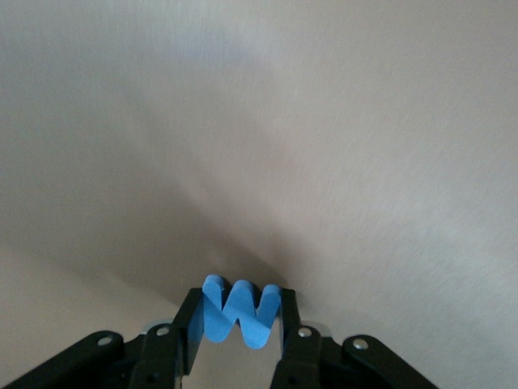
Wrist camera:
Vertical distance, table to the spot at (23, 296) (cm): 0.0
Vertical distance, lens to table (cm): 15.1
